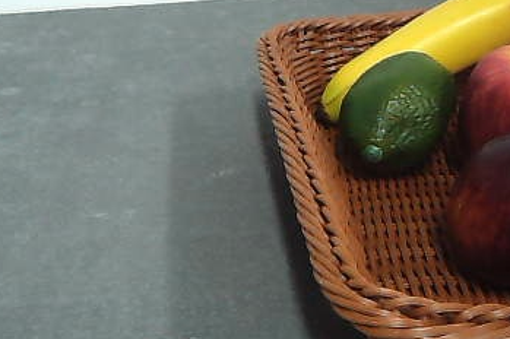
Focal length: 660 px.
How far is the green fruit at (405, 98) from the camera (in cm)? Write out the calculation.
Real size ≈ 7.0 cm
Opposite edges: (360, 164), (433, 59)
Size in the image = √((433 - 360)² + (164 - 59)²) = 128 px
Distance = focal length × real size / size in the image = 660 × 7.0 / 128 = 36.1 cm
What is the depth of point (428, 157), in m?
0.356
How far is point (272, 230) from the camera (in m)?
0.350
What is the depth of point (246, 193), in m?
0.380
